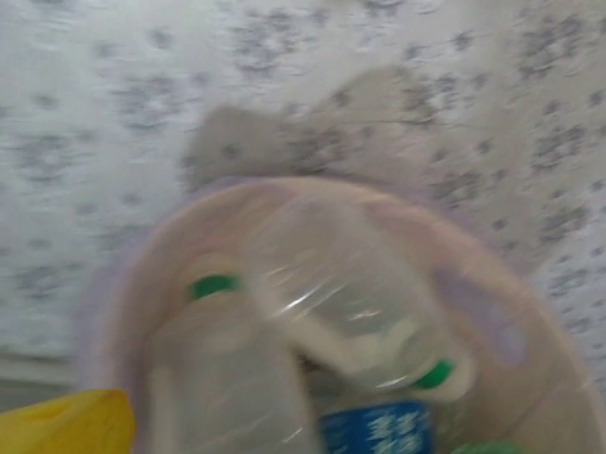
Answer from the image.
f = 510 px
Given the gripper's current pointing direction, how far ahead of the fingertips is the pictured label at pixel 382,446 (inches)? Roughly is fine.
Around 5 in to go.
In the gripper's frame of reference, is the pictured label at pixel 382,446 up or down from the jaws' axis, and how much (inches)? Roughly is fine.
The gripper should go 6 in down.
